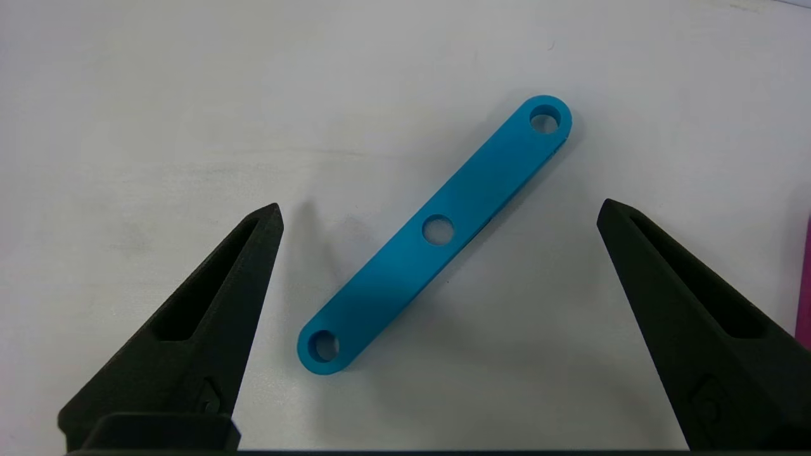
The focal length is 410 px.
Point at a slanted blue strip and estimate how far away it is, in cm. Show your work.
Location: (389, 280)
Edges: (305, 366), (564, 104)
Apparent size = √((564 - 305)² + (366 - 104)²) = 368 px
Actual size ≈ 11.8 cm
Distance from the camera = focal length · actual size / apparent size = 410 · 11.8 / 368 = 13.1 cm
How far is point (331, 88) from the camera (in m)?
0.155
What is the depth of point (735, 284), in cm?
12.5
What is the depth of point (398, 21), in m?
0.158
